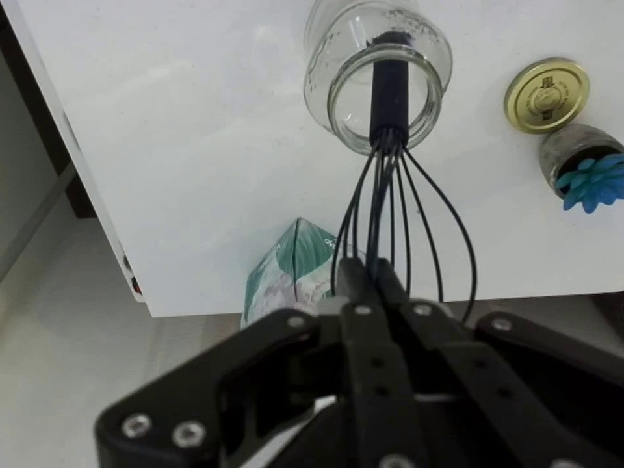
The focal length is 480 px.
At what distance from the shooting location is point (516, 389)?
9.3cm

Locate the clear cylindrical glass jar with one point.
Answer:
(350,47)

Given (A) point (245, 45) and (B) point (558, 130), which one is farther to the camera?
(B) point (558, 130)

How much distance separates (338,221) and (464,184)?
133 mm

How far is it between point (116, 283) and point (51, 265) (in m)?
0.197

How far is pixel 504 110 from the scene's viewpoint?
0.439m

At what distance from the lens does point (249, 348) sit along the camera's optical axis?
107 mm

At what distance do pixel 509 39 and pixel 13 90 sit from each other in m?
1.040

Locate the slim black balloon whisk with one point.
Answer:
(389,130)

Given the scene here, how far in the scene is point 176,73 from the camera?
0.423 m

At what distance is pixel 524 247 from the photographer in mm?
535

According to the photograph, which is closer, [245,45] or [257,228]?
[245,45]

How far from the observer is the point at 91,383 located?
2.709ft

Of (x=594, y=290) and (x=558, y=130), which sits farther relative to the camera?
(x=594, y=290)

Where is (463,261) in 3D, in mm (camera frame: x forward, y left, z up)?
(550, -170, -31)

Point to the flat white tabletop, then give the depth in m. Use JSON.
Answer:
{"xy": [160, 163], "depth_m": 0.480}

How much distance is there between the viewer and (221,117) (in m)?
0.449

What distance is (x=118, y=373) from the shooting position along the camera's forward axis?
0.837 metres

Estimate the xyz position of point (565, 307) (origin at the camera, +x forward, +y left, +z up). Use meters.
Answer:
(0.809, -0.415, -0.121)

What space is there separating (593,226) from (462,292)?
152mm
